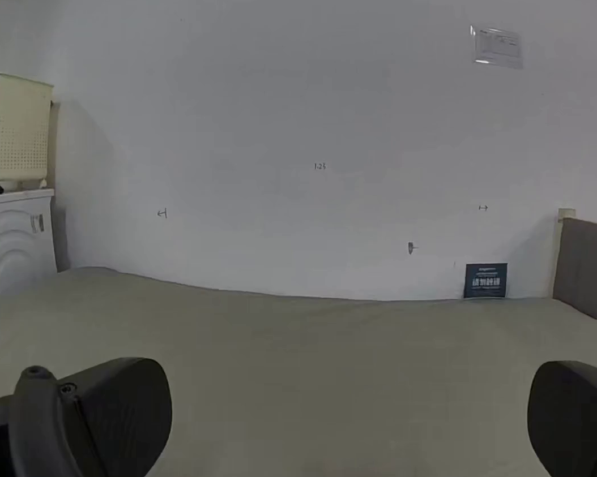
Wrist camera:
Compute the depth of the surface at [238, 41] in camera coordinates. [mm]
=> Roughly 1072 millimeters from the viewpoint.
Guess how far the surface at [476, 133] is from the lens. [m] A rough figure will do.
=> 0.99 meters.
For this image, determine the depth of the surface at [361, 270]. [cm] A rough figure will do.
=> About 115 centimeters from the camera.
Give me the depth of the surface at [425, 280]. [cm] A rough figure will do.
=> Somewhere near 112 centimeters.
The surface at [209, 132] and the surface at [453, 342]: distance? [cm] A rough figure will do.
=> About 108 centimeters apart.
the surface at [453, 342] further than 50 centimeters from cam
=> yes
